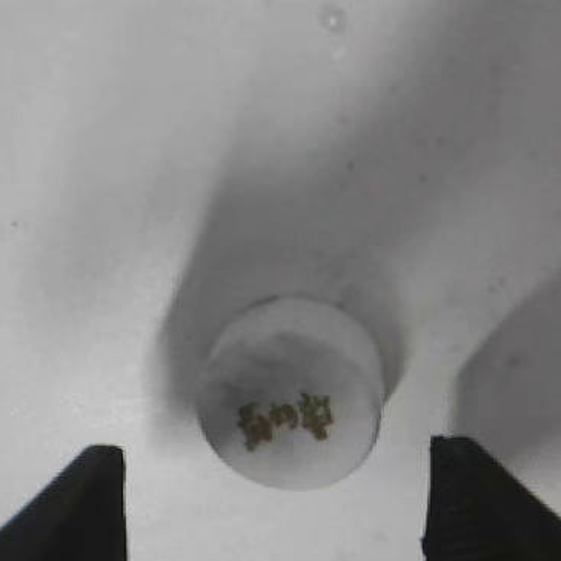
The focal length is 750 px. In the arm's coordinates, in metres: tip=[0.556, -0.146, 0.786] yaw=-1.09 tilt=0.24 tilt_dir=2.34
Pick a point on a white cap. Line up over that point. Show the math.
White cap: at (291, 394)
Spot straight below the gripper: (286, 470)
Error right in the picture ≈ 0.003 m
Error up in the picture ≈ 0.022 m
Picture right, in the arm's axes = (cos(yaw), sin(yaw)) = (cos(-1.09), sin(-1.09)) = (0.462, -0.887)
Picture up, in the arm's axes = (-sin(yaw), cos(yaw)) = (0.887, 0.462)
Move = error right · picture right + error up · picture up = 0.003 · (0.462, -0.887) + 0.022 · (0.887, 0.462) = (0.021, 0.008) m
Target = tip + move = (0.556, -0.146) + (0.021, 0.008) = (0.577, -0.138) m
Distance to move = √(0.021² + 0.008²) = 0.022 m
Already lined up (within 0.02 m)? 0.022 ≥ 0.02, so no
